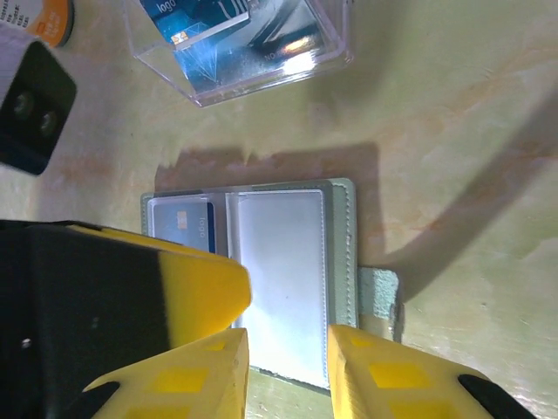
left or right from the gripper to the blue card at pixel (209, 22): Left.
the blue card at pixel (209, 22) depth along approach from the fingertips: 4.6 in.
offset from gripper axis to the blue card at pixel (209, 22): Left by 1.4 in, up by 3.4 in.
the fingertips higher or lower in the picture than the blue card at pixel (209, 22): Lower.
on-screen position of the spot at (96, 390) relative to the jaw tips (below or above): Below.
